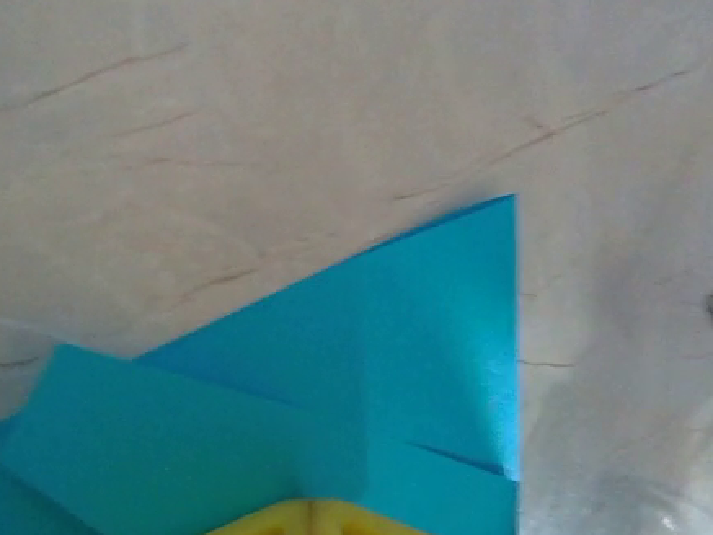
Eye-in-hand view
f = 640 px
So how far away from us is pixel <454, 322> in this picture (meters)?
Depth: 0.104 meters.
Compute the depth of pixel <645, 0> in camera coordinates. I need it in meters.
Somewhere near 0.128 meters.
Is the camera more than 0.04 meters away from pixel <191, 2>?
Yep
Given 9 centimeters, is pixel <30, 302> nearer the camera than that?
Yep
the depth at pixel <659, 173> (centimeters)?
Approximately 14.7 centimeters.
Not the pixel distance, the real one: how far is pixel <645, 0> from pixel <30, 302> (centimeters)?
Somewhere around 12.3 centimeters.
